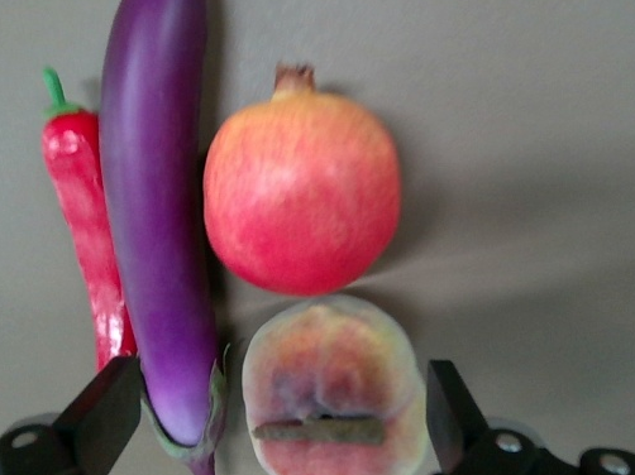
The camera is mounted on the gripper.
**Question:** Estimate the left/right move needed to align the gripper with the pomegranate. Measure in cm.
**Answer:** right by 0.6 cm

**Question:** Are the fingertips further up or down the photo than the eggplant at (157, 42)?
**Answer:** down

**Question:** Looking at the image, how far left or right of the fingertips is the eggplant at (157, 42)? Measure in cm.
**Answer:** left by 5.3 cm

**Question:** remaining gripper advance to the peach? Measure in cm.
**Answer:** 0.7 cm

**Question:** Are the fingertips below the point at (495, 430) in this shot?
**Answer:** no

